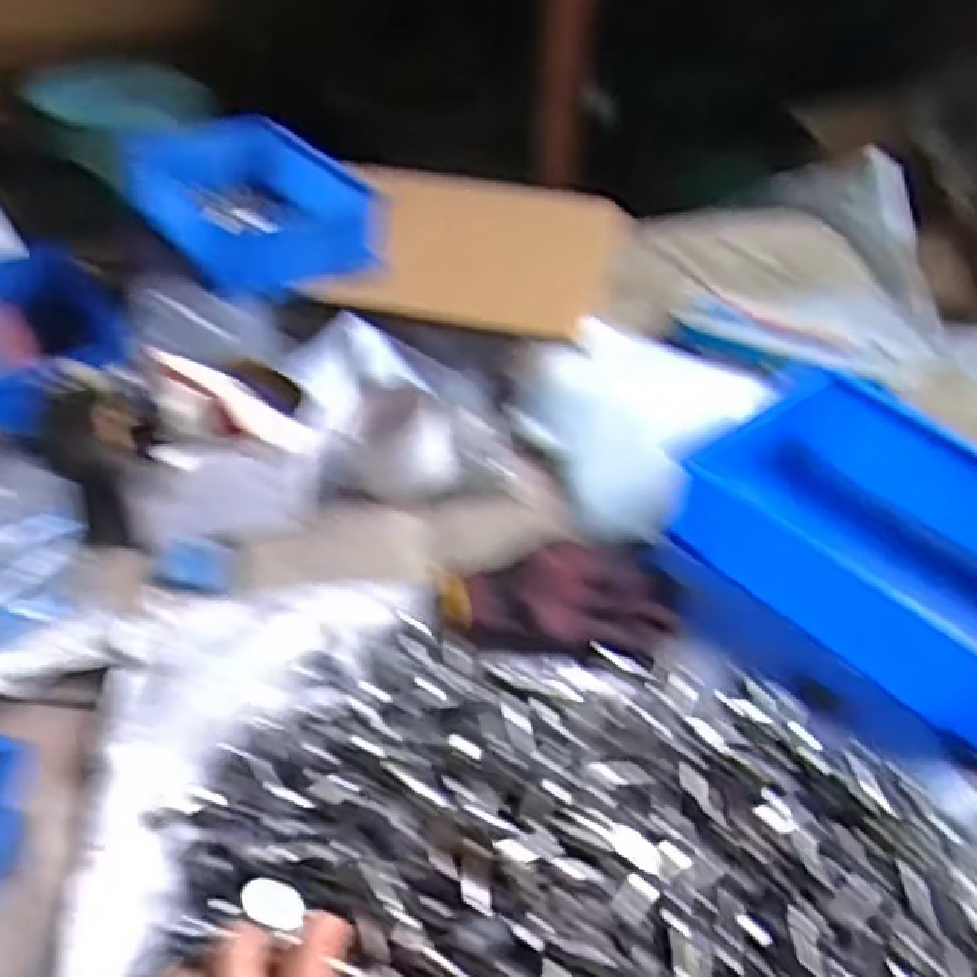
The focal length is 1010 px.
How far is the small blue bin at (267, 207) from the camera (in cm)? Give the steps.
Edge pixels: (127, 199), (380, 199)
Actual size ≈ 25.3 cm
Size in pixels = 380 - 127 = 253 px
Distance from the camera = focal length * actual size / size in pixels = 1010 * 25.3 / 253 = 101.0 cm
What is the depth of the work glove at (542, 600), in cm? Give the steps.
Edge pixels: (437, 589), (675, 606)
Actual size ≈ 16.8 cm
Size in pixels = sqrt((675 - 437)^2 + (606 - 589)^2) = 239 px
Distance from the camera = focal length * actual size / size in pixels = 1010 * 16.8 / 239 = 71.0 cm
